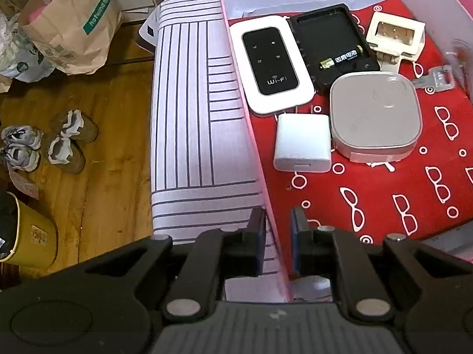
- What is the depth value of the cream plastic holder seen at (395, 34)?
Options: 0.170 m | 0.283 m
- 0.283 m
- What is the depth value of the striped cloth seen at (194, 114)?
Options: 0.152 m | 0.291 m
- 0.291 m
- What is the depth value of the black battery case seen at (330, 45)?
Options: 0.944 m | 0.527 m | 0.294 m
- 0.294 m
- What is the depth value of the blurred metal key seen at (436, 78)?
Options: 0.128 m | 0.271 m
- 0.271 m
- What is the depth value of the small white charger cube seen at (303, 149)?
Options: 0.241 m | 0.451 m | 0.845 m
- 0.241 m
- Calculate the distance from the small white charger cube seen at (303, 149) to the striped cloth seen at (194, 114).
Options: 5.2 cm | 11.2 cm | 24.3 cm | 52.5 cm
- 11.2 cm
